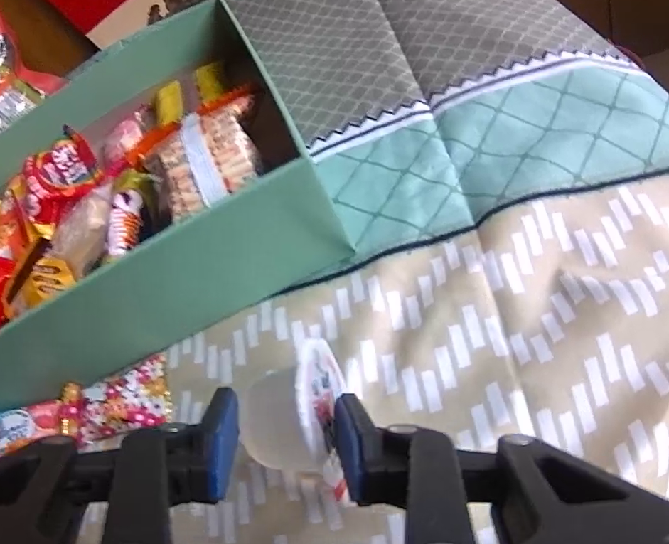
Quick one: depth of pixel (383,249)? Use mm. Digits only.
227

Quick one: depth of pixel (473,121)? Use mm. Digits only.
250

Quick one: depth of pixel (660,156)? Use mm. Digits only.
203

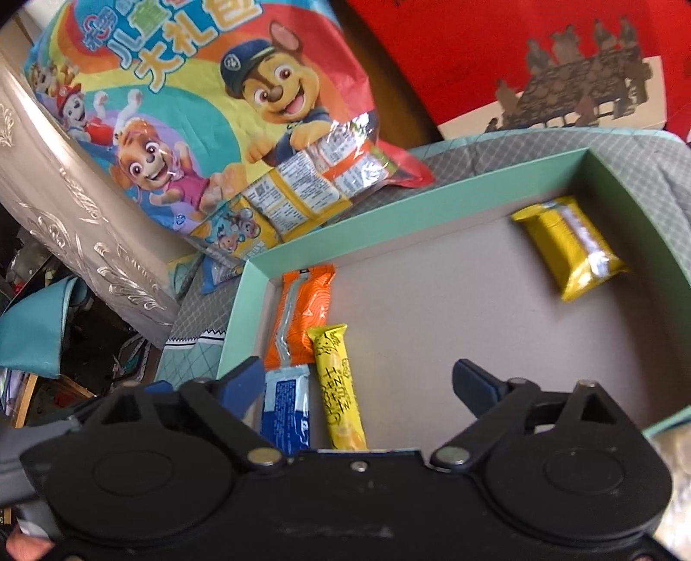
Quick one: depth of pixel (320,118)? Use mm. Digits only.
323

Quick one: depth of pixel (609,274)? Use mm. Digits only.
195

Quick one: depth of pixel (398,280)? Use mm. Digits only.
307

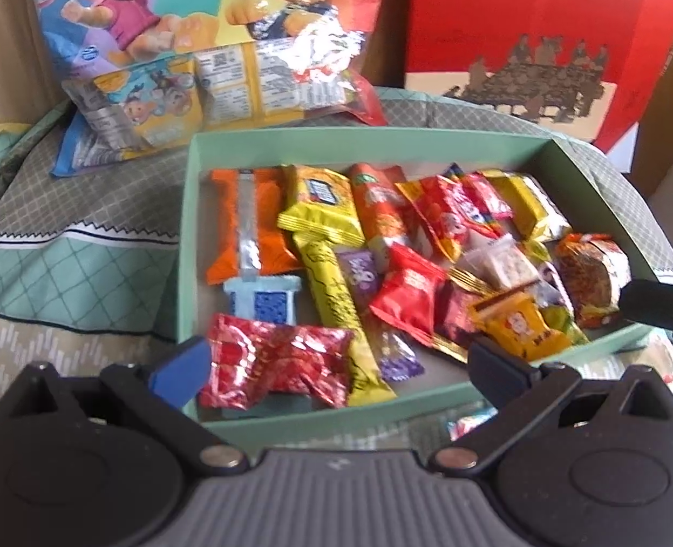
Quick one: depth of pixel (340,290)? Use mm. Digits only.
268

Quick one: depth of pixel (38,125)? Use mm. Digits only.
380

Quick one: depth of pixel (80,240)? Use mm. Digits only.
284

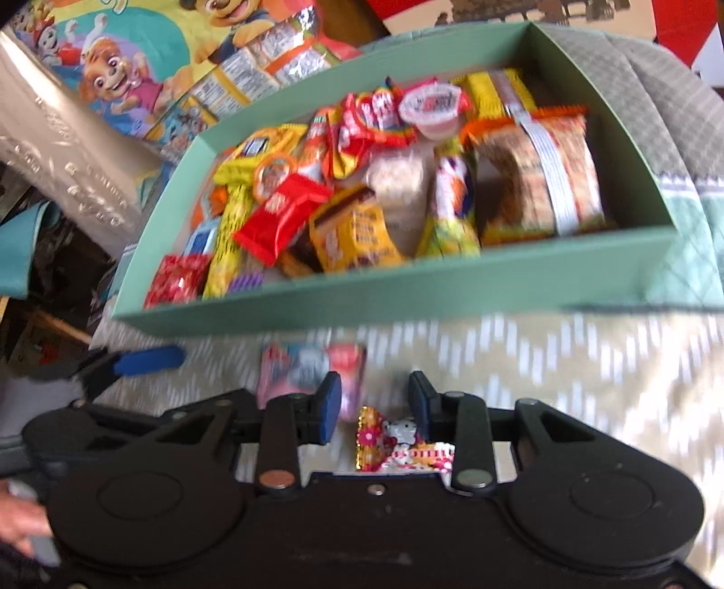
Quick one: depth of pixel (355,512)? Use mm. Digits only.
48

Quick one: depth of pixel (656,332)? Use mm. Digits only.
124

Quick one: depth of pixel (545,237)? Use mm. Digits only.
139

